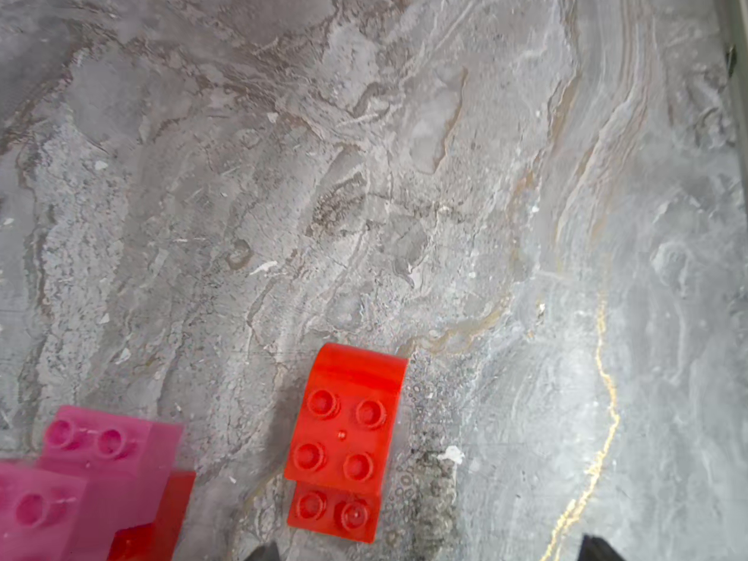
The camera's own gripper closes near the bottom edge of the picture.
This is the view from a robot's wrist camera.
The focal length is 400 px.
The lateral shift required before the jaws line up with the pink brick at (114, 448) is 10.1 centimeters left.
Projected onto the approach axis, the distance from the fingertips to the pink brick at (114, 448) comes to 3.6 centimeters.
